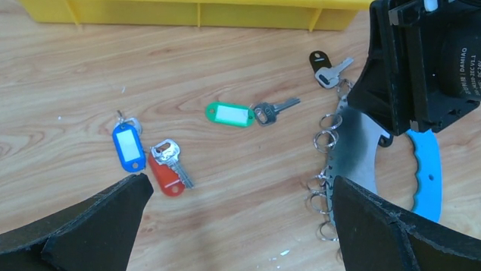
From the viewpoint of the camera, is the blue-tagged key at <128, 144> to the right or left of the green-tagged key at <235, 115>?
left
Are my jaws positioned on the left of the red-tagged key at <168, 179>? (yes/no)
No
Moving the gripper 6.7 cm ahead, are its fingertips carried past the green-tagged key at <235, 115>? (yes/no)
No
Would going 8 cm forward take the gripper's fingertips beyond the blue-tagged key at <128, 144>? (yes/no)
No
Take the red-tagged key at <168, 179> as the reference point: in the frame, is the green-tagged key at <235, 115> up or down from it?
up
